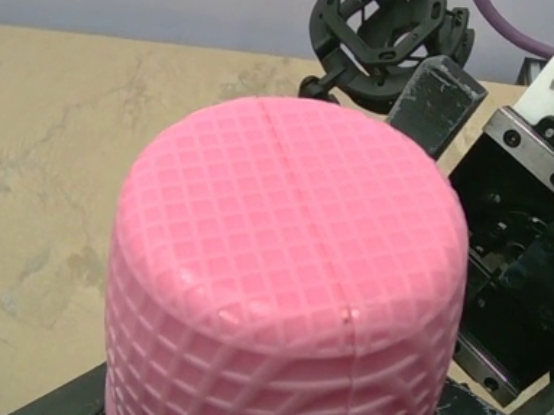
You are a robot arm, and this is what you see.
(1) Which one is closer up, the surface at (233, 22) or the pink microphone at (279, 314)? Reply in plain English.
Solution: That would be the pink microphone at (279, 314).
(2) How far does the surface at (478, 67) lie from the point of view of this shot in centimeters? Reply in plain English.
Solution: Close to 68.2 centimetres.
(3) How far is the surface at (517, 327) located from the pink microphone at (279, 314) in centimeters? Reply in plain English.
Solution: 18.3 centimetres
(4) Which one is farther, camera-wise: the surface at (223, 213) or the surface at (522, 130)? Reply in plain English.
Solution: The surface at (522, 130) is deeper.
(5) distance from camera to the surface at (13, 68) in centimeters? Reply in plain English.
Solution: Estimated at 68.0 centimetres.
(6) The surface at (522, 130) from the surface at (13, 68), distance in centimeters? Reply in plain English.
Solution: It's about 61.9 centimetres.
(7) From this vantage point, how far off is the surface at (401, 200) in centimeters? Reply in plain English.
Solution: That's 6.4 centimetres.
